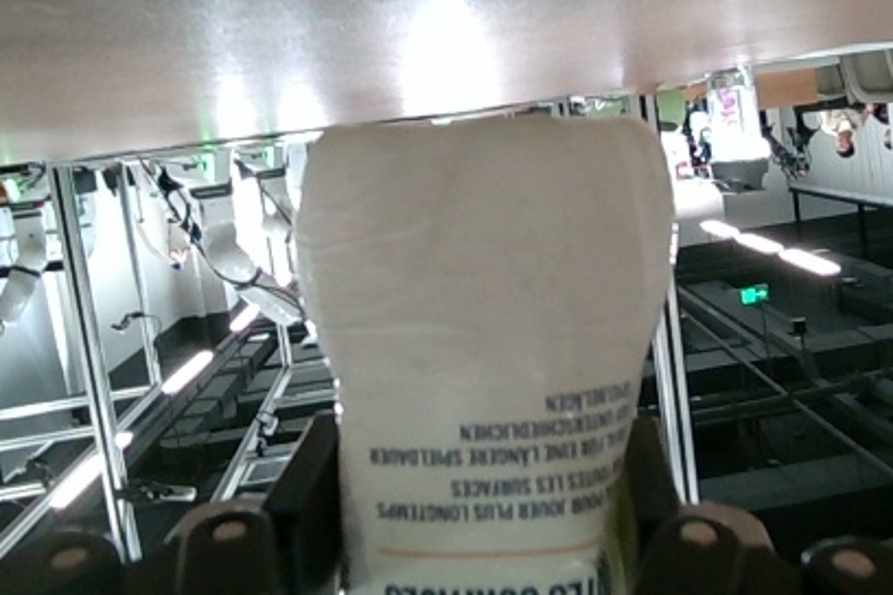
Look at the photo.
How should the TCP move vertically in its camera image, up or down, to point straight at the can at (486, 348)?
up
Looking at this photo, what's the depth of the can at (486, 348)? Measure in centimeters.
12.6
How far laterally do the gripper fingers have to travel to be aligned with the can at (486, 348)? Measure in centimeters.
0.3 to the right
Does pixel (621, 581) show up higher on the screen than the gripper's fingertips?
no
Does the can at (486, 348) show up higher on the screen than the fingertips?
yes
